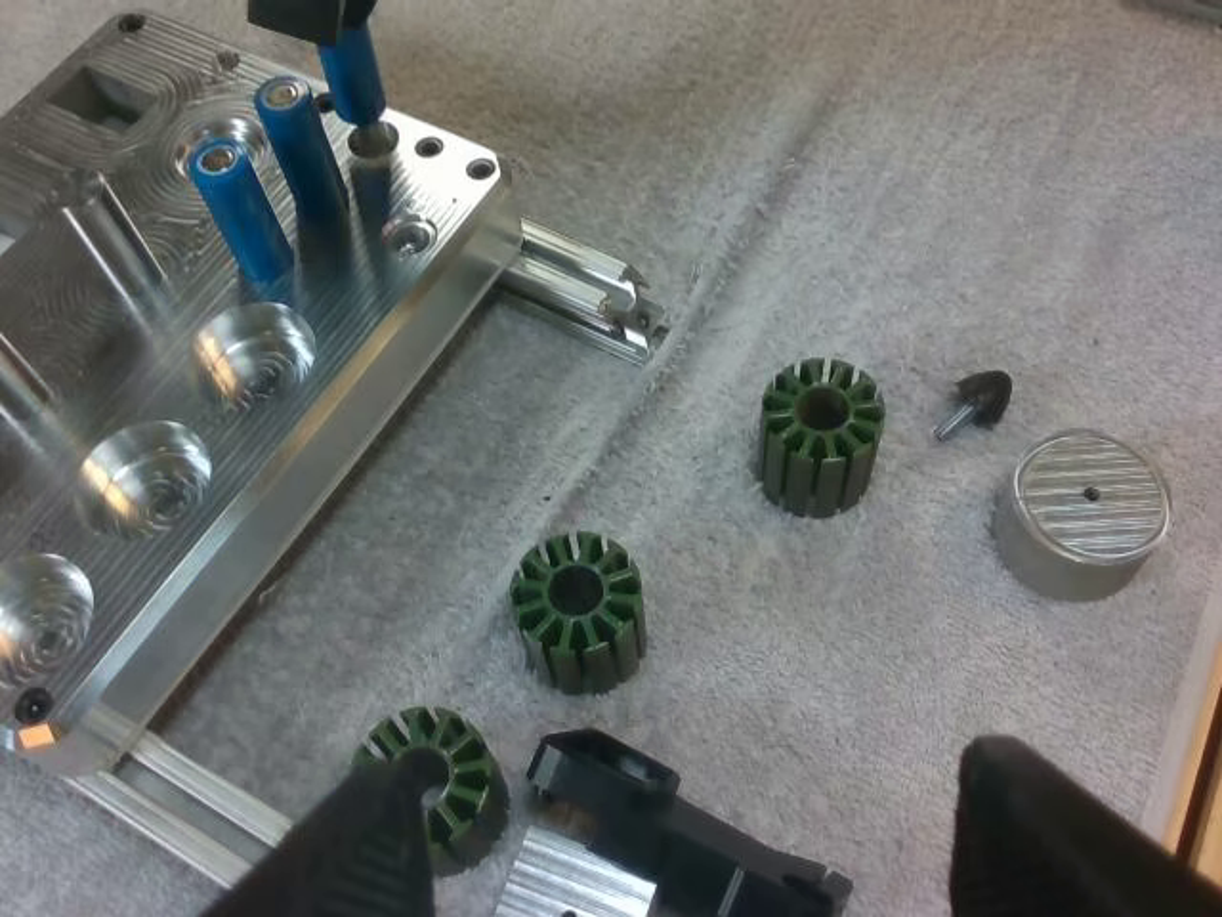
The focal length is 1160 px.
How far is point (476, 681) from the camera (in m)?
0.361
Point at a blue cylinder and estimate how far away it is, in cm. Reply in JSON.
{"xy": [222, 172], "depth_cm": 33.4}
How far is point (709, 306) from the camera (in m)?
0.425
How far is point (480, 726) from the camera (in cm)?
35.4
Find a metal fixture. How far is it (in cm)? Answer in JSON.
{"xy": [1083, 505], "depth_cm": 35.5}
